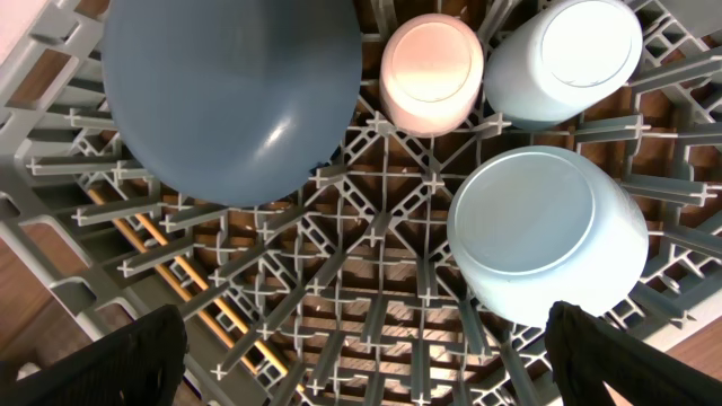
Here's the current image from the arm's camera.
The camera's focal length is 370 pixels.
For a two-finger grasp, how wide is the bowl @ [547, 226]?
4.4 inches

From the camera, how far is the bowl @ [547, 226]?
8.0 inches

